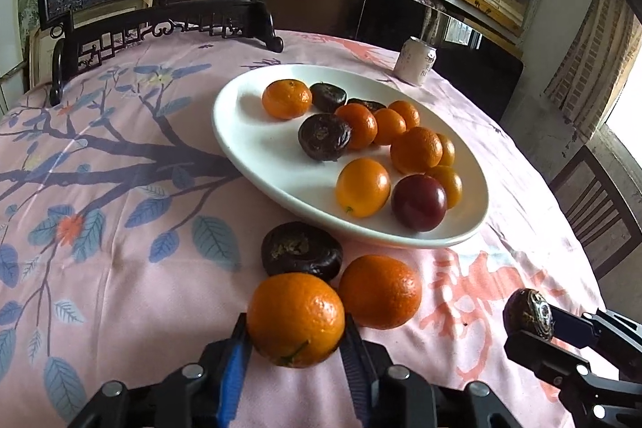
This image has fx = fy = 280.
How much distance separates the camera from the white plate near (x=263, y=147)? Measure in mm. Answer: 207 millimeters.
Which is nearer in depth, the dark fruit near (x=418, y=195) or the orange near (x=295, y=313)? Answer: The orange.
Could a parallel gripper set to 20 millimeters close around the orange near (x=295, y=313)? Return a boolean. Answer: False
